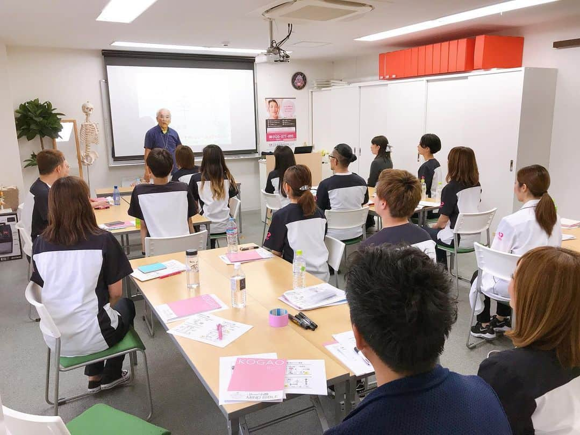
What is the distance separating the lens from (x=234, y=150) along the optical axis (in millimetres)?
8290

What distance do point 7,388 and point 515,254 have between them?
11.4ft

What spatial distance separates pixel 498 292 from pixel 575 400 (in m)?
1.77

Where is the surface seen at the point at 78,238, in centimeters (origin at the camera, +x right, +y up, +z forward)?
(-110, -11, 235)

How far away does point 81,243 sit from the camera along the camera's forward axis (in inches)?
92.7

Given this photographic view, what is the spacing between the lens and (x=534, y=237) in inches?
119

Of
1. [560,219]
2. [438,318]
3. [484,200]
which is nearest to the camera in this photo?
[438,318]

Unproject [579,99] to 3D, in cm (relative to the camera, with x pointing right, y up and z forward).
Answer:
(350, 143, 545)

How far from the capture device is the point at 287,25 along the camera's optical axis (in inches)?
203

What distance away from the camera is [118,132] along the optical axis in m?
7.24

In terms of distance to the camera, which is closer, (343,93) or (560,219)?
(560,219)

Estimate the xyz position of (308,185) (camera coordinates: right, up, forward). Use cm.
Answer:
(13, 22, 315)

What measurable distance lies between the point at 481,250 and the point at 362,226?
171cm

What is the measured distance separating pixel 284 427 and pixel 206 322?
0.85 metres

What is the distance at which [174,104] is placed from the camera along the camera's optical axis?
7.61 metres

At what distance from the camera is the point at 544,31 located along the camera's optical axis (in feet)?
18.4

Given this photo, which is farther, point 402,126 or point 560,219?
point 402,126

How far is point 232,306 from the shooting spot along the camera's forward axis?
7.57 feet

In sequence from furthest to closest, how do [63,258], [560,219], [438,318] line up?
[560,219]
[63,258]
[438,318]

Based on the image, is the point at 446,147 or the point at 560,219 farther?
the point at 446,147

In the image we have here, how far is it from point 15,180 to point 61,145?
0.87 meters

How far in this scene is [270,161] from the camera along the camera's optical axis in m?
7.10

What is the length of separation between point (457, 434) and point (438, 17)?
196 inches
